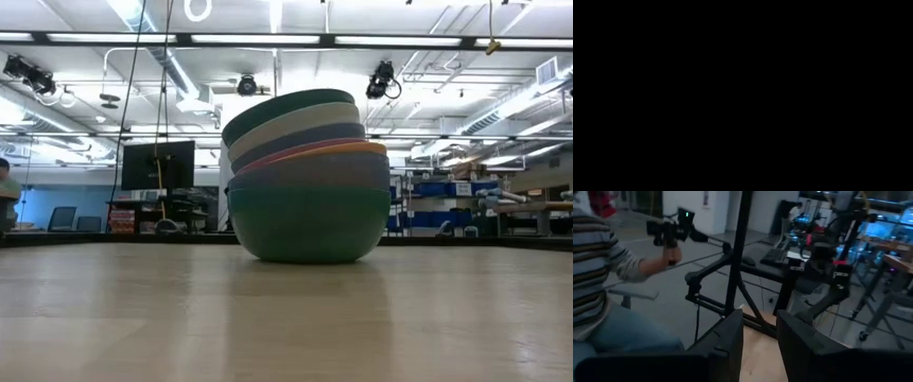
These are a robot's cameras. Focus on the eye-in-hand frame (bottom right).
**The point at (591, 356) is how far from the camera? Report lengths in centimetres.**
Estimated at 68.6 centimetres.

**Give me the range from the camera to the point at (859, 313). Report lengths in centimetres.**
About 271.0 centimetres from the camera.

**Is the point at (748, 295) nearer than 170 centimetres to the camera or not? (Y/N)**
Y.

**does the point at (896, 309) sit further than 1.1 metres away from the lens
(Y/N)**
Y.

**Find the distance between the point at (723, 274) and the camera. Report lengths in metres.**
I'd say 3.051 metres.

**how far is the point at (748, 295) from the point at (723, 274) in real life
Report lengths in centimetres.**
Somewhere around 228.6 centimetres.

